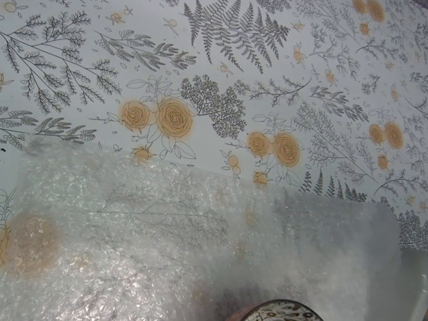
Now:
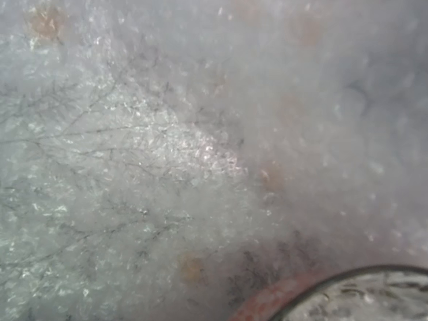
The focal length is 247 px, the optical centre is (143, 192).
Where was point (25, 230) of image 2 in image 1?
[118, 261]
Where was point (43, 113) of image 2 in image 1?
[135, 200]
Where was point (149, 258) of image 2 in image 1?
[178, 286]
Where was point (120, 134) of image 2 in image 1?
[171, 217]
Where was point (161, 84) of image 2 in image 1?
[192, 194]
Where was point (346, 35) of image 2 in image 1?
[276, 185]
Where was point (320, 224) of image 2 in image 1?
[261, 279]
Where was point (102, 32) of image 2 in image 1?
[167, 165]
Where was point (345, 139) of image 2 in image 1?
[274, 236]
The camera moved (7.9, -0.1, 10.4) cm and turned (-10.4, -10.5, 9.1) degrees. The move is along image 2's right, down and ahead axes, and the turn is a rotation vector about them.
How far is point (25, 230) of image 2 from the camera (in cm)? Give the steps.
Match in image 1: (118, 261)
Lens distortion: small, but non-square pixels can throw off triangulation
Depth by eye ≈ 11.5 cm
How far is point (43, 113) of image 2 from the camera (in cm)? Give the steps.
Match in image 1: (135, 200)
Lens distortion: small
Without the rotation = (135, 200) rotated by (10.4, 10.5, -9.1) degrees = (178, 152)
Parallax in x = 178 - 43 = 135 px
Pixels from centre = 178 - 143 = 35 px
Depth = (focal length × move right - pixels from centre × move ahead) / parallax = (247 × 7.9 - 35 × 10.4) / 135 = (1951.3 - 364) / 135 = 1587.3 / 135 = 11.8 cm
